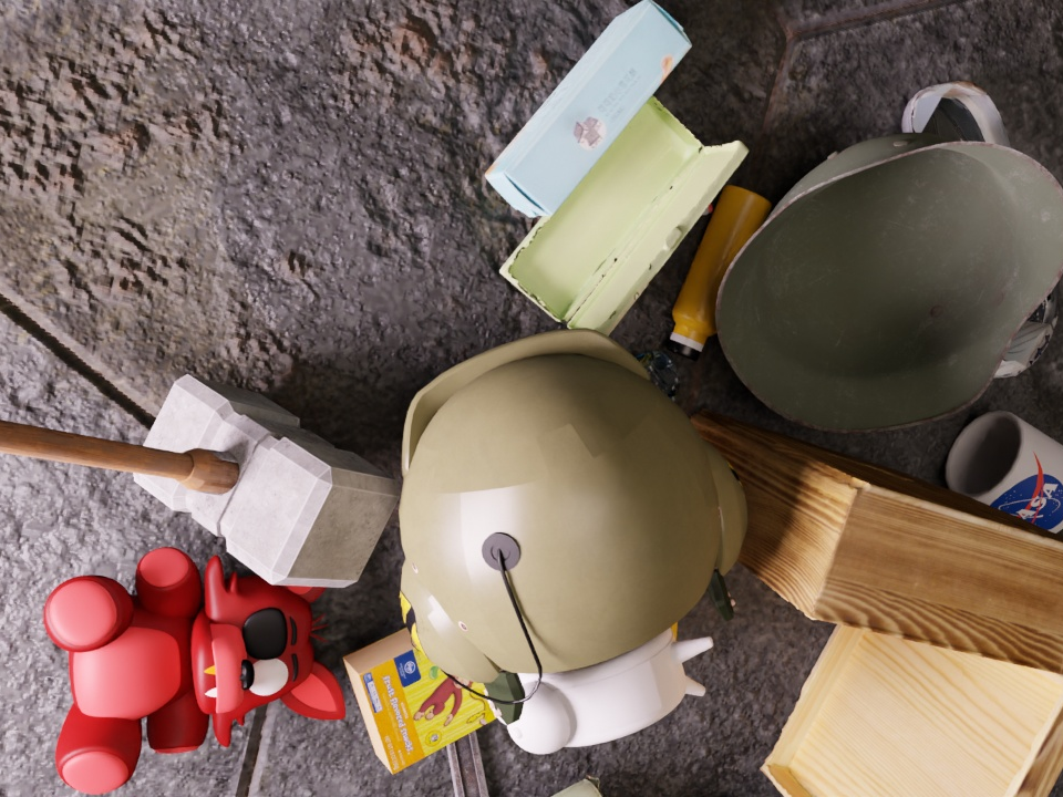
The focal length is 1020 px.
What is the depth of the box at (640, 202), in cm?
77.9
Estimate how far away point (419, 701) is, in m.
0.792
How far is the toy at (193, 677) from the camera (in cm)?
73.8
